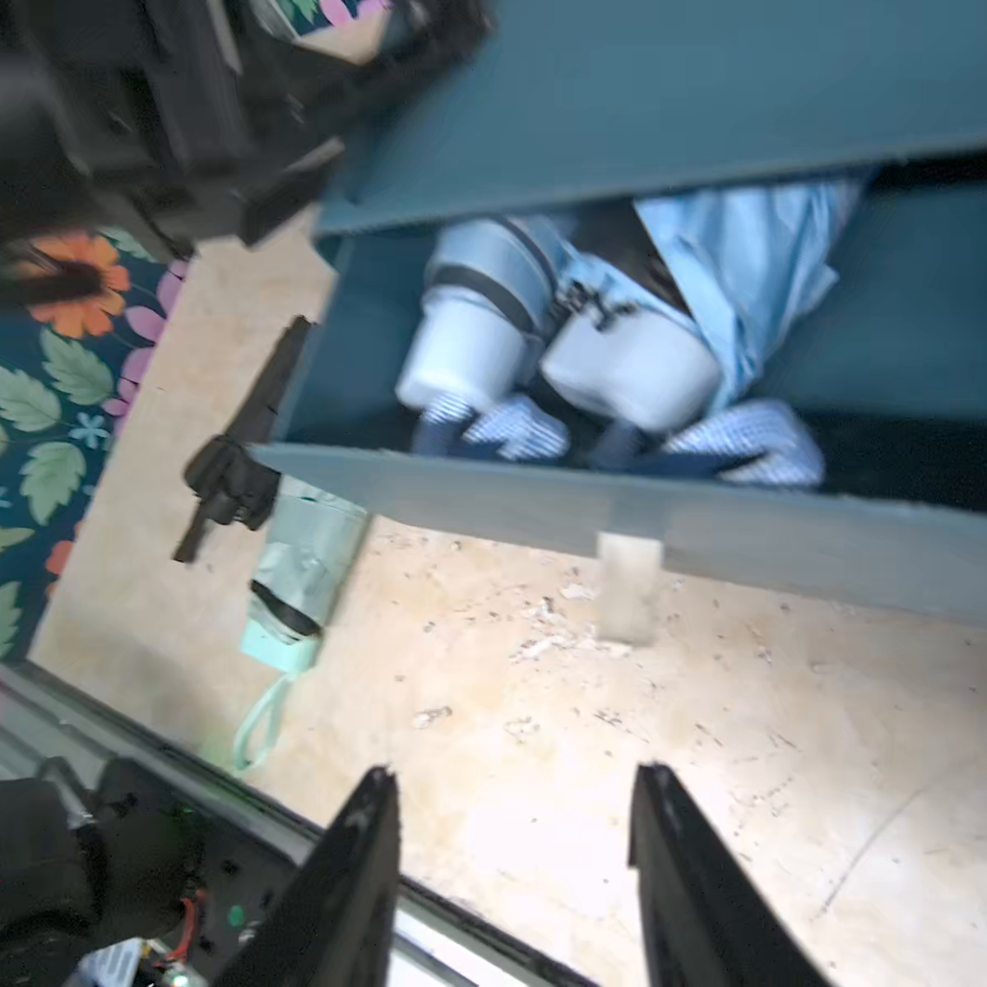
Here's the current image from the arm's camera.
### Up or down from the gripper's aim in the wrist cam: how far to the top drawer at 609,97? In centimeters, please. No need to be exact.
Up: 10cm.

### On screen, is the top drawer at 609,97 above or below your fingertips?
Above.

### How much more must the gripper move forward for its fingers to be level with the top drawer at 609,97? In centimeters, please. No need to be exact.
8cm.

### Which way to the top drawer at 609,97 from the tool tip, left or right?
Right.

